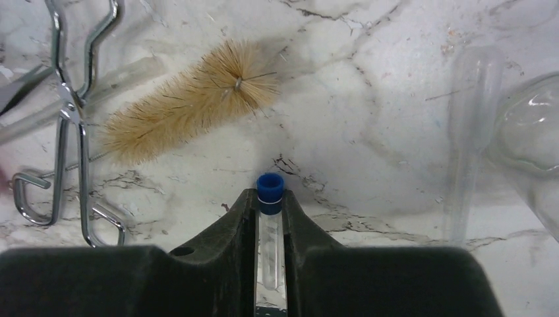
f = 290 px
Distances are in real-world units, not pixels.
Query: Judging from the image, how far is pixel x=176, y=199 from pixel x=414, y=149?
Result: That's roughly 5.1 in.
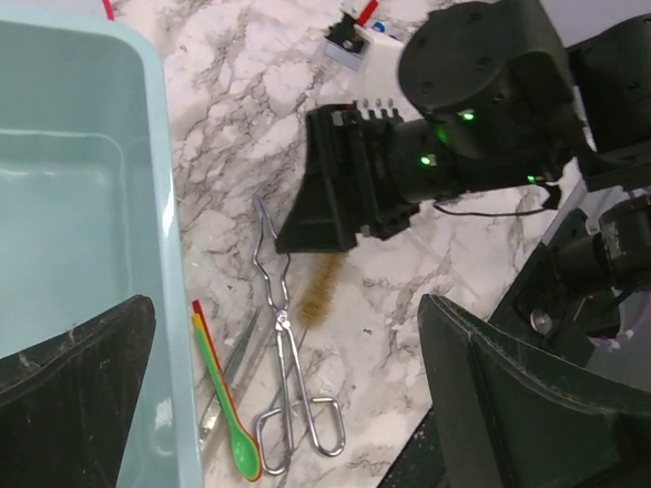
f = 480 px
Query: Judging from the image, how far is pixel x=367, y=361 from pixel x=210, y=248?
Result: That's roughly 6.9 in.
